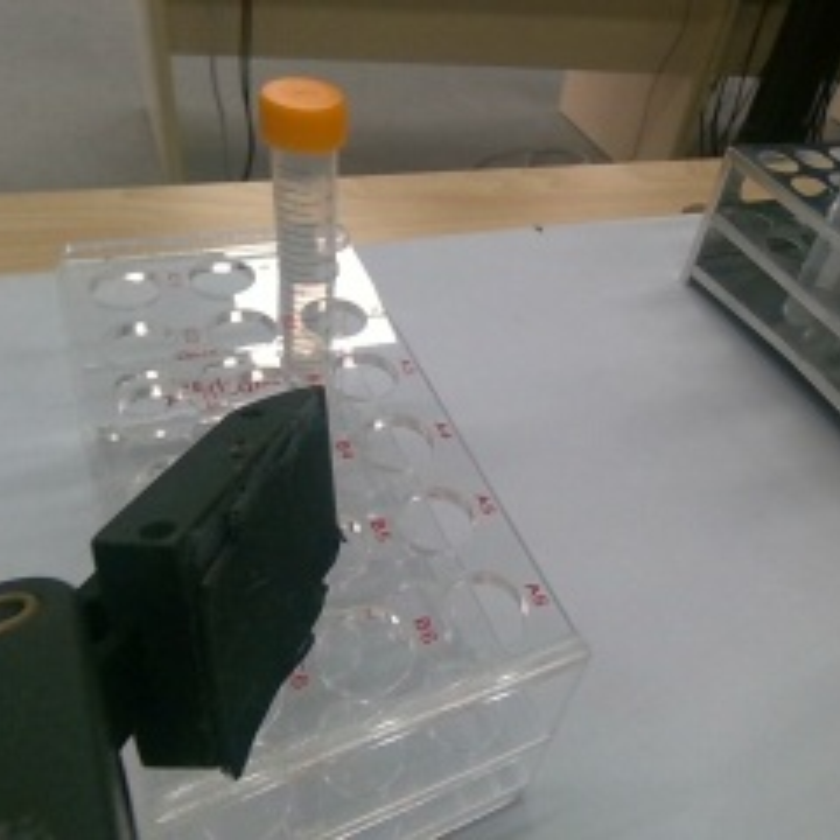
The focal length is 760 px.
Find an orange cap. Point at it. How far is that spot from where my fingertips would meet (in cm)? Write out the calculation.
Where the fingertips would meet: pixel (605, 433), depth ≈ 11.2 cm
Orange cap: pixel (306, 106), depth ≈ 17.9 cm
Ahead = object depth - fingertip depth = 17.9 - 11.2 = 6.7 cm
Right of the fingertips ≈ -6.5 cm
Down from the fingertips ≈ -7.6 cm
Total distance = √(ahead² + right² + down²) = √(6.7² + (-6.5)² + (-7.6)²) = 12.0 cm
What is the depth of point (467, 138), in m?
2.061
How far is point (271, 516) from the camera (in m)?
0.075
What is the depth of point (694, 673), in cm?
22.9
